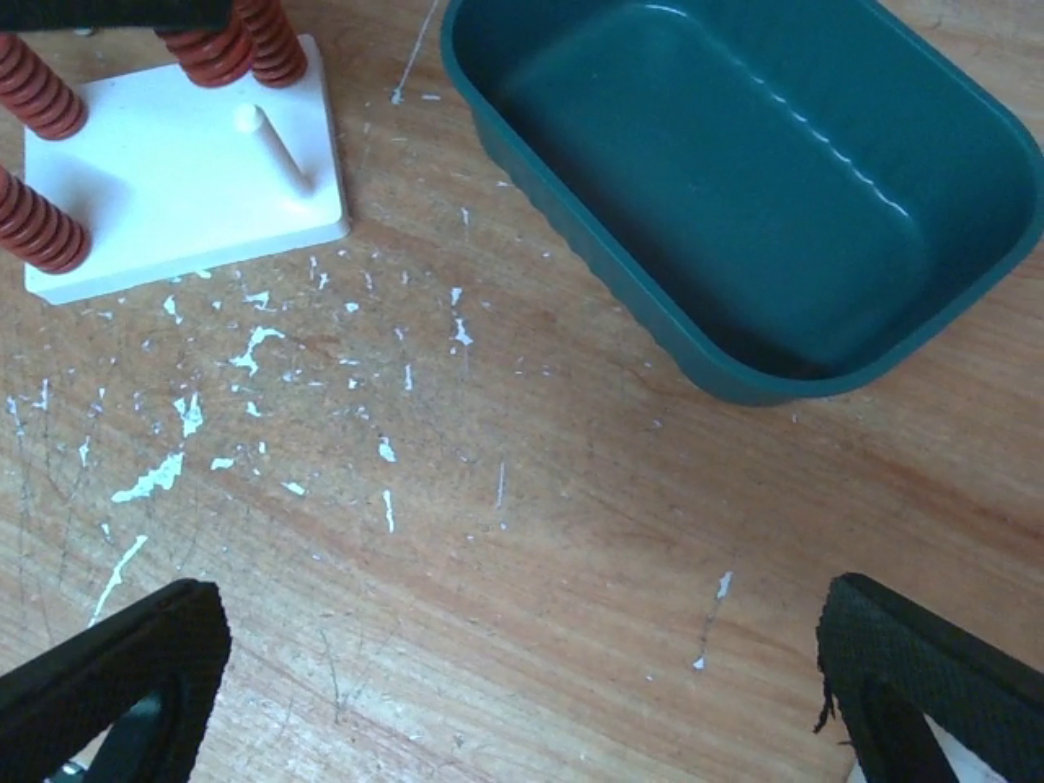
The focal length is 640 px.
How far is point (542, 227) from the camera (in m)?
0.318
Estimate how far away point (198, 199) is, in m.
0.315
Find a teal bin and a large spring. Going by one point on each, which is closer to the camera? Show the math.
Teal bin: at (780, 178), depth ≈ 31.5 cm
Large spring: at (216, 57), depth ≈ 22.4 cm
Compare the depths: 22.4 < 31.5
Closer: large spring
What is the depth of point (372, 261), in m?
0.317
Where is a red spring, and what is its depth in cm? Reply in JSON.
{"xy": [35, 90], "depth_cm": 30.4}
